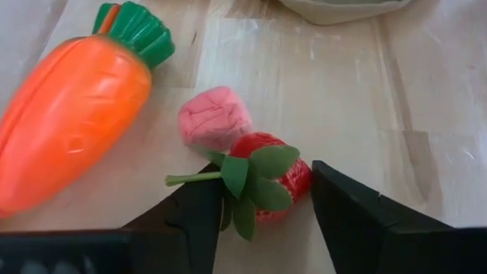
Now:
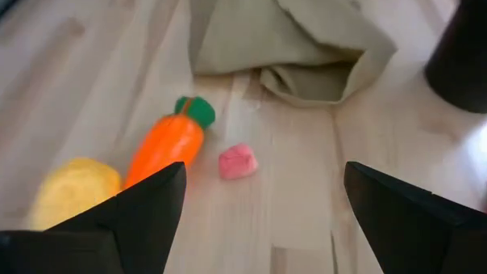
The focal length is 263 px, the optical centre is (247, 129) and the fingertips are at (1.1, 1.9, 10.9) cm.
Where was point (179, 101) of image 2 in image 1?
[100, 12]
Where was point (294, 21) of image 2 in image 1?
out of view
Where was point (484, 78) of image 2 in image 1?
out of view
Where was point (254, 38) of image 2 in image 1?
out of view
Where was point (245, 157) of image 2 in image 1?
[227, 108]
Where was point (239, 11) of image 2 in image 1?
out of view
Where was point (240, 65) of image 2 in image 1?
out of view
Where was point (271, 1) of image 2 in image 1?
out of view
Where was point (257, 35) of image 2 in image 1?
out of view
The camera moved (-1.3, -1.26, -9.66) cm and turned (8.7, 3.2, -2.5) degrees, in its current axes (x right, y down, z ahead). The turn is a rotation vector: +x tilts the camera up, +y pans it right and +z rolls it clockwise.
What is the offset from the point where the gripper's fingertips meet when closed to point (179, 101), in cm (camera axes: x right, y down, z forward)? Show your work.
Match in image 1: (100, 12)
Lens distortion: small
Without the rotation = (100, 12) rotated by (-8.7, -3.2, 2.5) degrees = (93, 48)
Disparity in x = 93 - 179 = -86 px
Pixels from centre = 93 - 247 = -154 px
Depth = (focal length * move right - pixels from centre * move ahead) / disparity = (263 * (-1.3) - (-154) * (-9.66)) / (-86) = (-341.9 - 1487.64) / (-86) = -1829.54 / (-86) = 21.3 cm
Right of the camera = (x - centre x) * depth / focal length = (179 - 247) * 21.3 / 263 = -5.5 cm
Down from the camera = (y - centre y) * depth / focal length = (101 - 129) * 21.3 / 263 = -2.3 cm
From the fingertips = (right, down, depth) - fingertips = (-5.5, -2.3, 21.3) - (1.1, 1.9, 10.9) = (-6.6, -4.2, 10.4) cm
Would the fingertips close on that exact spot? no
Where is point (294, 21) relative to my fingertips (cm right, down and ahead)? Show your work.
Match in image 1: out of view, so can't triangulate
Estimated depth ≈ 26.5 cm
Right of the camera = (x - centre x) * depth / focal length = (294 - 247) * 26.5 / 263 = 4.7 cm
Down from the camera = (y - centre y) * depth / focal length = (21 - 129) * 26.5 / 263 = -10.9 cm
From the fingertips = (right, down, depth) - fingertips = (4.7, -10.9, 26.5) - (1.1, 1.9, 10.9) = (3.6, -12.8, 15.6) cm
Would the fingertips close on that exact spot? no
